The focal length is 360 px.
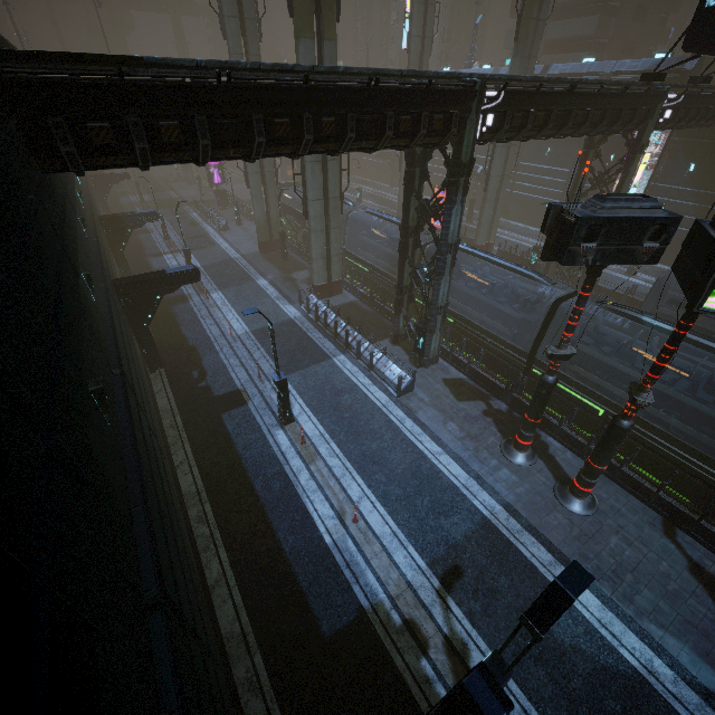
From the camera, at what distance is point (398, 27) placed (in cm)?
6325

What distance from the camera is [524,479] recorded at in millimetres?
13414

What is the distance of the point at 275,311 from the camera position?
77.8 ft

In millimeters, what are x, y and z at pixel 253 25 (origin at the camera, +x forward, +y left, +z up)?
(23688, 6921, 22022)

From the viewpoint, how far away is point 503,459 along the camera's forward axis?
14.1m

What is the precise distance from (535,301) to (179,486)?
17.3m

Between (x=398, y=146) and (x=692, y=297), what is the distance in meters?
9.21

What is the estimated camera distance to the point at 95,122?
286 inches

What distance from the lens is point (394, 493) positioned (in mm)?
12922

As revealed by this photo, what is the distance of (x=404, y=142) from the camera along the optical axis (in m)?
11.6

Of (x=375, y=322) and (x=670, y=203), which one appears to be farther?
(x=670, y=203)

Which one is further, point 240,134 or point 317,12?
point 317,12

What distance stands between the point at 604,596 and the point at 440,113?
619 inches

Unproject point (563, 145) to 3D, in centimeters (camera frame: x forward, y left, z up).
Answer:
(3444, -1986, 2039)

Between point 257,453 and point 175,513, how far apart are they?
5329mm

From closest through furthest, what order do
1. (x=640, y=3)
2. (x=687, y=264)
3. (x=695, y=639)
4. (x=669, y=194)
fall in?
(x=687, y=264), (x=695, y=639), (x=669, y=194), (x=640, y=3)

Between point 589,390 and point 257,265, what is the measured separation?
83.0 ft

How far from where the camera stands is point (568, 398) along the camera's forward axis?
15.5 metres

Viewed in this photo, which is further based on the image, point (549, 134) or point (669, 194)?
point (669, 194)

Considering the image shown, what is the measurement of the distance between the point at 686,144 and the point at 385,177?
3867 centimetres

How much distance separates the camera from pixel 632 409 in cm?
1011

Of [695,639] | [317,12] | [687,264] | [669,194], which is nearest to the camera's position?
[687,264]

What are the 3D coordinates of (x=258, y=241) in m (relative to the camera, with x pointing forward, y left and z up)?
(31.42, 8.69, 10.16)
